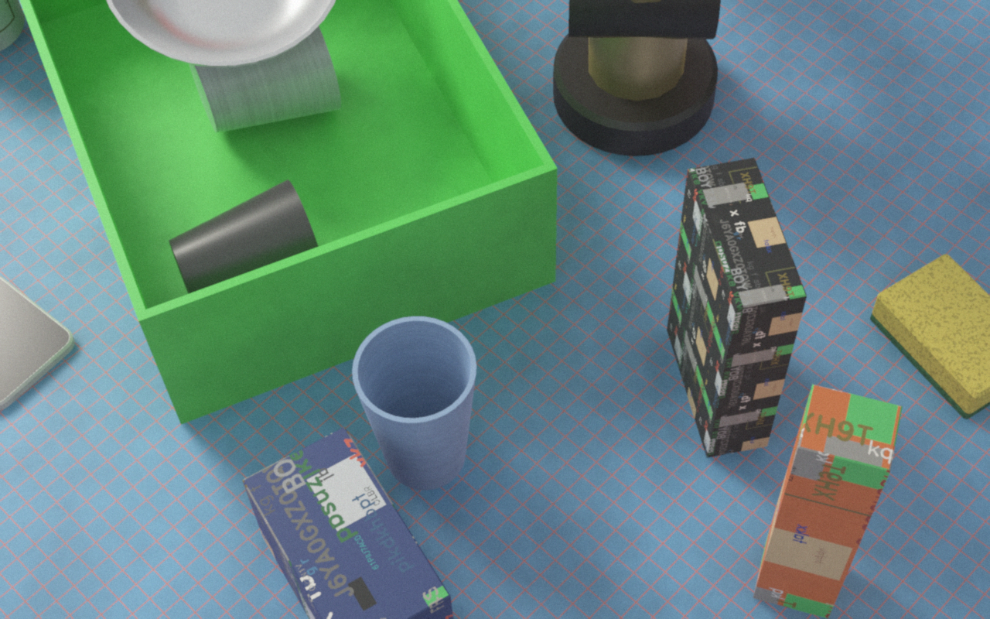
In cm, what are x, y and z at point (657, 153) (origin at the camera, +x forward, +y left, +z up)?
(105.6, -11.4, 10.9)

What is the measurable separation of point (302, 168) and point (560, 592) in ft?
1.183

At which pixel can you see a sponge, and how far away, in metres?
(941, 330), 0.941 metres

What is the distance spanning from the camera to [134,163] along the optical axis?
1.064m

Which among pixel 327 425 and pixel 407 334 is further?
pixel 327 425

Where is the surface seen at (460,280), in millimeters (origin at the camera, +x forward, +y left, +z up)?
(955, 22, 18)

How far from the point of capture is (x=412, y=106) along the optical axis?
3.566 ft

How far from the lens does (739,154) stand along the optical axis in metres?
1.059

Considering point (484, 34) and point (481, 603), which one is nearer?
point (481, 603)

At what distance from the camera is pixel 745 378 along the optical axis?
2.803 ft

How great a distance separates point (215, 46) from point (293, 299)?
217mm

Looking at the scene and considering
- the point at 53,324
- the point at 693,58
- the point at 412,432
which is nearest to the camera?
the point at 412,432

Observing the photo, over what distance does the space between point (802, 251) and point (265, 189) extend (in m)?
0.369

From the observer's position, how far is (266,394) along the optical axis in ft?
3.155

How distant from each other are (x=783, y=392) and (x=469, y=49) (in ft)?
0.974

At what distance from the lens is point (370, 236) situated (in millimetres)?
880

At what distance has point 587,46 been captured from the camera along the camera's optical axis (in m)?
1.072

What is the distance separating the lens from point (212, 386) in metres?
0.933
